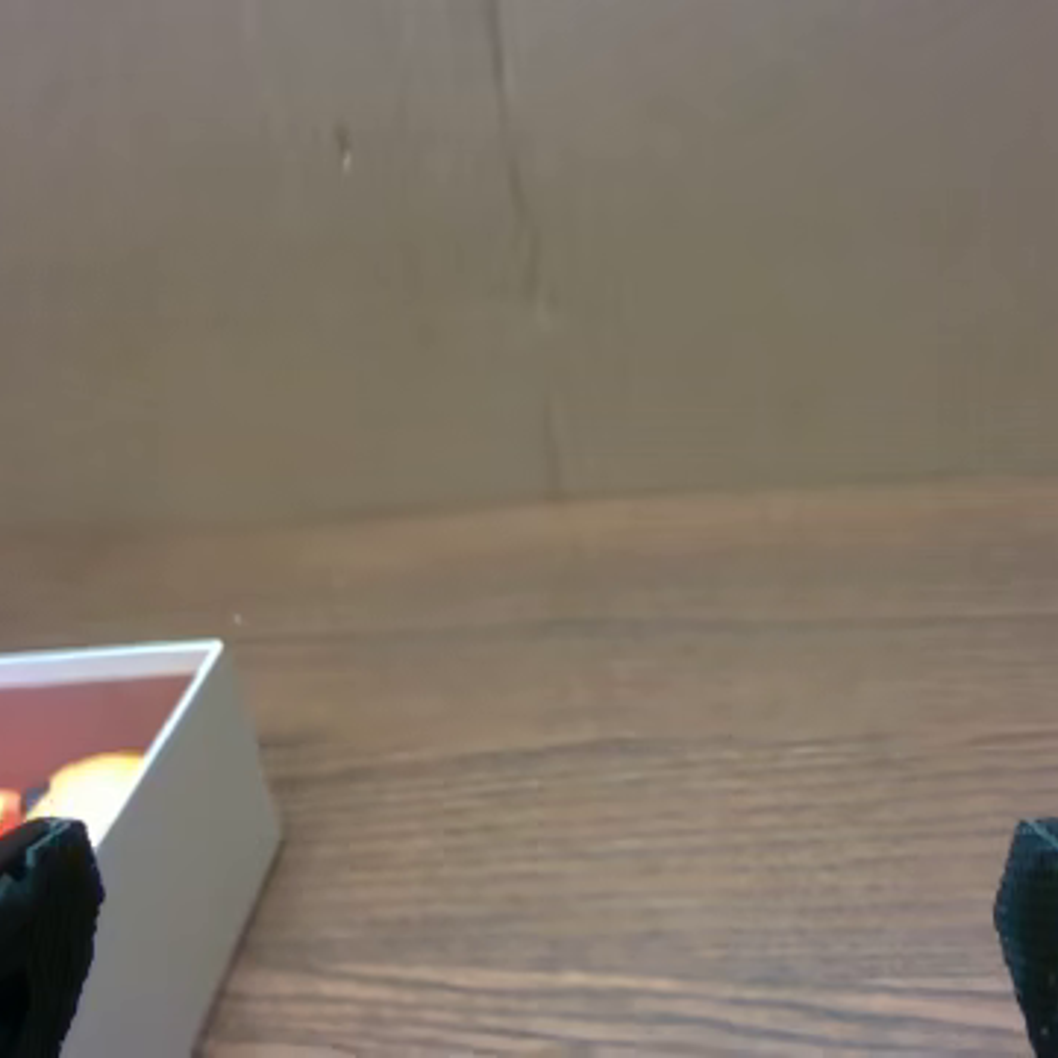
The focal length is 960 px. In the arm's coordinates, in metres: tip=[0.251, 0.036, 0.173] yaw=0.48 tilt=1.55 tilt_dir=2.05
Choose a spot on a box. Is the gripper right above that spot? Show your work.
Box: at (192, 794)
Spot straight below the gripper: below the image
Offset right in the image ≈ -0.128 m
Offset up in the image ≈ 0.167 m
Image right, in the arm's axes = (cos(yaw), sin(yaw)) = (cos(0.48), sin(0.48)) = (0.887, 0.462)
Image up, in the arm's axes = (-sin(yaw), cos(yaw)) = (-0.462, 0.887)
Move = offset right * image right + offset up * image up = -0.128 * (0.887, 0.462) + 0.167 * (-0.462, 0.887) = (-0.191, 0.089) m
New position = tip + move = (0.251, 0.036) + (-0.191, 0.089) = (0.060, 0.125) m
Length of the move = sqrt((-0.191)^2 + 0.089^2) = 0.211 m
Lined up (within 0.02 m)? 0.211 >= 0.02, so no
